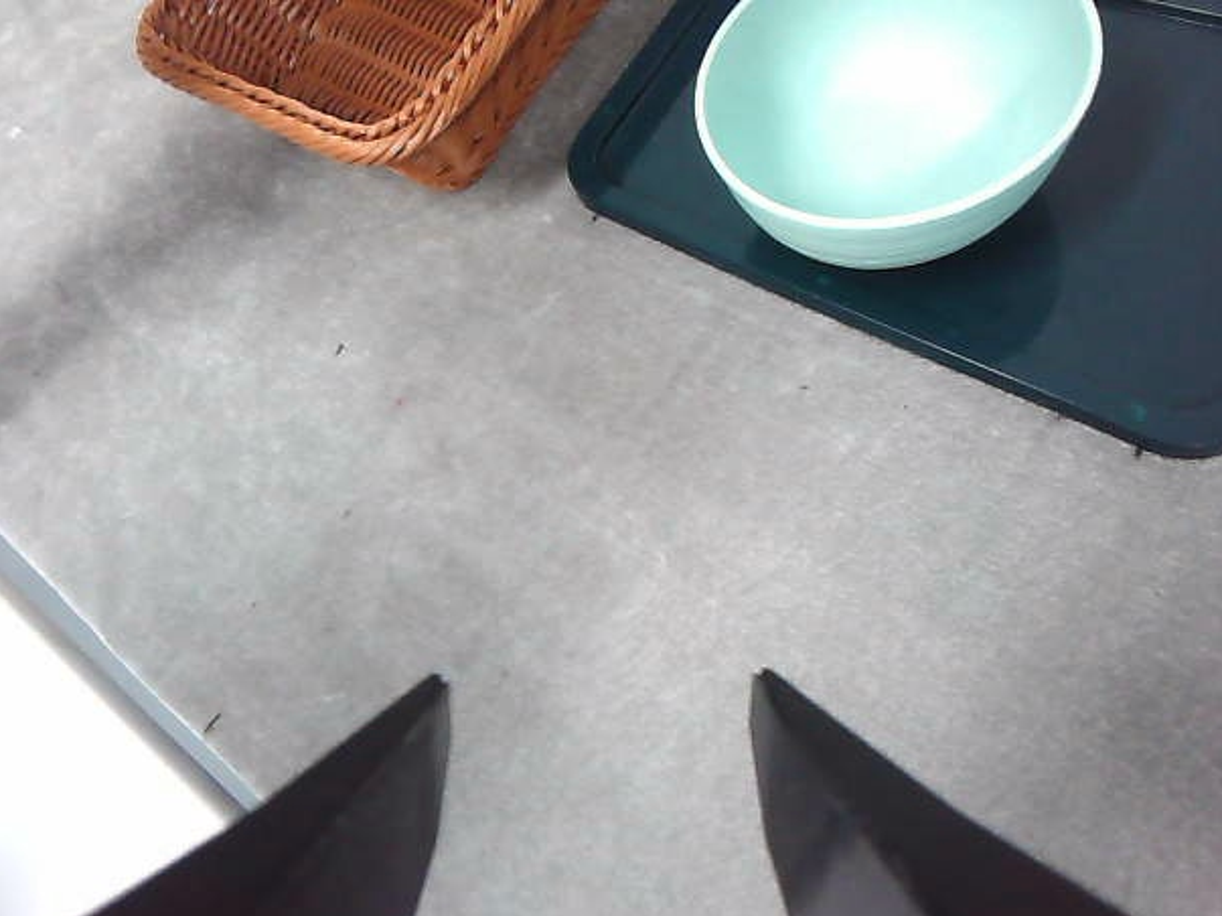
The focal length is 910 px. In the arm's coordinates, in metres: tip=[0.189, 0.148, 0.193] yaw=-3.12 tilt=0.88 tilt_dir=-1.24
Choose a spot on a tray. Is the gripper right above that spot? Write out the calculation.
Tray: pixel (1129, 307)
Spot straight below the gripper: (797, 828)
Offset right in the image ≈ 0.118 m
Offset up in the image ≈ 0.151 m
Image right, in the arm's axes = (cos(yaw), sin(yaw)) = (cos(-3.12), sin(-3.12)) = (-1.000, -0.022)
Image up, in the arm's axes = (-sin(yaw), cos(yaw)) = (0.022, -1.000)
Move = offset right · image right + offset up · image up = 0.118 · (-1.000, -0.022) + 0.151 · (0.022, -1.000) = (-0.115, -0.154) m
New position = tip + move = (0.189, 0.148) + (-0.115, -0.154) = (0.074, -0.006) m
Length of the move = √((-0.115)² + (-0.154)²) = 0.192 m
Lined up (within 0.02 m)? 0.192 ≥ 0.02, so no
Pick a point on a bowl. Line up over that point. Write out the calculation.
Bowl: pixel (896, 120)
Spot straight below the gripper: (797, 828)
Offset right in the image ≈ 0.060 m
Offset up in the image ≈ 0.244 m
Image right, in the arm's axes = (cos(yaw), sin(yaw)) = (cos(-3.12), sin(-3.12)) = (-1.000, -0.022)
Image up, in the arm's axes = (-sin(yaw), cos(yaw)) = (0.022, -1.000)
Move = offset right · image right + offset up · image up = 0.060 · (-1.000, -0.022) + 0.244 · (0.022, -1.000) = (-0.055, -0.245) m
New position = tip + move = (0.189, 0.148) + (-0.055, -0.245) = (0.134, -0.097) m
Length of the move = √((-0.055)² + (-0.245)²) = 0.251 m
Lined up to begin with (within 0.02 m)? 0.251 ≥ 0.02, so no
